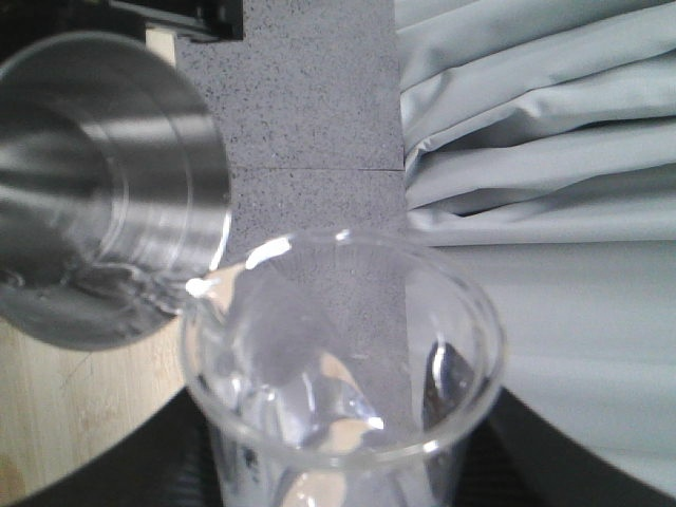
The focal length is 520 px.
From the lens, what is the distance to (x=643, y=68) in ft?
1.418

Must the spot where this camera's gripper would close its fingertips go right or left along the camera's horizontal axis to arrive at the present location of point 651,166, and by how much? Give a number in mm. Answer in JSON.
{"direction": "right", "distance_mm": 258}

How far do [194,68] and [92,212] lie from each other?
9.28 inches

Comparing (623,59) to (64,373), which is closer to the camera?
(64,373)

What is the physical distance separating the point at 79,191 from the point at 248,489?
0.066 m

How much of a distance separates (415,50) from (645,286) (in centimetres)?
32.8

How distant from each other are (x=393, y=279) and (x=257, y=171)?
24.8cm

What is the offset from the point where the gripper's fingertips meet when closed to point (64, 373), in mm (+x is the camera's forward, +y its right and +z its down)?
(103, -117, 23)

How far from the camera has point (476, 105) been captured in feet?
1.678

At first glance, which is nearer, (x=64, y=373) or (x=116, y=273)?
(x=116, y=273)

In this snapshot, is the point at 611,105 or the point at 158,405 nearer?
the point at 158,405

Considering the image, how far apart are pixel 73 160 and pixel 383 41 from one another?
48.3 centimetres

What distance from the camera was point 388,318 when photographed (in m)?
0.122

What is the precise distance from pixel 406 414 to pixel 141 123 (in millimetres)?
79

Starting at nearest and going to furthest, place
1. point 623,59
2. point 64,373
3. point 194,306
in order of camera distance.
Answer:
point 194,306 → point 64,373 → point 623,59

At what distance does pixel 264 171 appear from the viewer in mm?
364

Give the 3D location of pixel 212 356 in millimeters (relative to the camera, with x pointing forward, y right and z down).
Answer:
(100, -25, 22)

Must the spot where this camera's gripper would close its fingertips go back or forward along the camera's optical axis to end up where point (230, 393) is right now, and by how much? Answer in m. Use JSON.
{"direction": "back", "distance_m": 0.018}

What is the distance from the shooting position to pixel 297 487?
9.4 centimetres

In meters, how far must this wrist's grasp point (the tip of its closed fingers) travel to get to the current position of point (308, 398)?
0.009

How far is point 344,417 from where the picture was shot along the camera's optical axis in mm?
121

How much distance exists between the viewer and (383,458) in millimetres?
80

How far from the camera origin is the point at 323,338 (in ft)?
0.383

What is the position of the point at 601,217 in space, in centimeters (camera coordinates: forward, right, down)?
(46.9, 23.4, -2.3)

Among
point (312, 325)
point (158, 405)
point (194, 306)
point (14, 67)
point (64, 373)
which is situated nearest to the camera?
point (14, 67)

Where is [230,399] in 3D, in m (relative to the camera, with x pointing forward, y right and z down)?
(0.099, -0.021, 0.030)

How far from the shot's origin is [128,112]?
9.2cm
